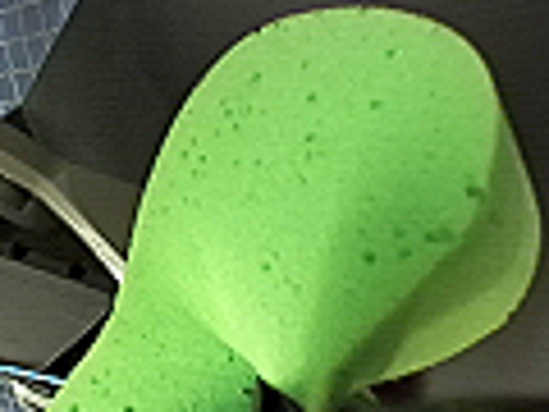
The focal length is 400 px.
deeper object, the spot at (2, 244) vs the spot at (61, 331):
spot at (61, 331)
depth of the spot at (2, 313) (mm):
216
the spot at (16, 25) distance from the spot at (450, 386) (mm):
840
greater camera distance (the spot at (16, 25), the spot at (16, 286)):
spot at (16, 25)
the spot at (450, 386) distance from lens (mm):
243
real distance the spot at (16, 286) to the spot at (2, 313) (mm):
30
d(the spot at (61, 331), the spot at (84, 89)) (mm):
250
distance camera to the spot at (84, 89) (mm):
374
